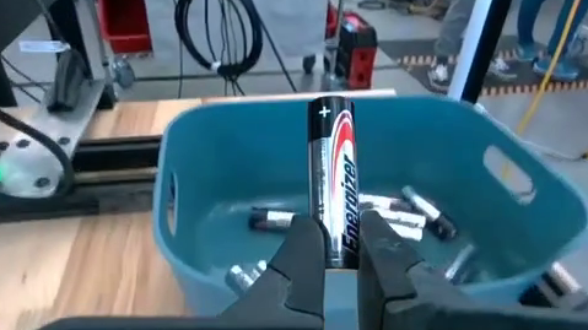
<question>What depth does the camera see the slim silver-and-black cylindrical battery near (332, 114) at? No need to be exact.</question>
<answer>11 centimeters or so.</answer>
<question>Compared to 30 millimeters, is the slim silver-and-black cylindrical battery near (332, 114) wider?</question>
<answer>No.</answer>
